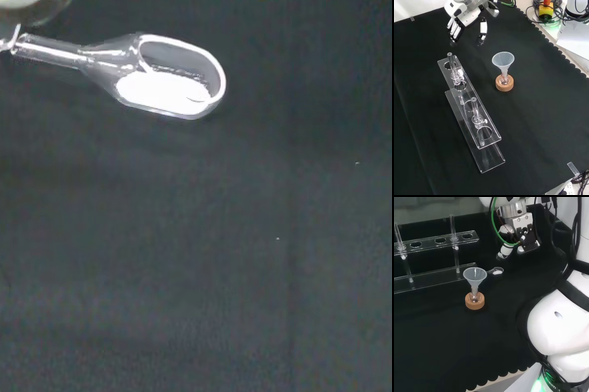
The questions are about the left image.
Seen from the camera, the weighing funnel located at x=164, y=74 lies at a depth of 30 cm.
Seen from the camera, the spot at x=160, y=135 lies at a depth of 30 cm.
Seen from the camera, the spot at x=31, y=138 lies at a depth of 29 cm.
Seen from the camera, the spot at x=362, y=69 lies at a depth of 33 cm.
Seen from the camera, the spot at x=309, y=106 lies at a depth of 32 cm.
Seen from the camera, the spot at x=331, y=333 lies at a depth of 26 cm.
